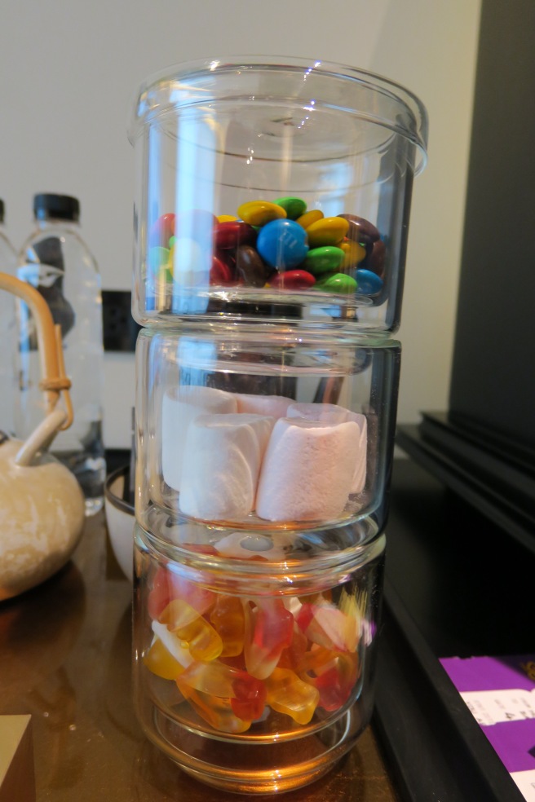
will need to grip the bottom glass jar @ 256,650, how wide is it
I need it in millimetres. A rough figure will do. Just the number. 81
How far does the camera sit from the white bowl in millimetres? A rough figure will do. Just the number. 274
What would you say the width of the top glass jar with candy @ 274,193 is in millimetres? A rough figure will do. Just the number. 89
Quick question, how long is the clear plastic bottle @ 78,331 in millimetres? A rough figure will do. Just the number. 195
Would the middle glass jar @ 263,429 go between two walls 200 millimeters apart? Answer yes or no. yes
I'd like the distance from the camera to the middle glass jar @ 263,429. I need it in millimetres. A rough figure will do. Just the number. 195
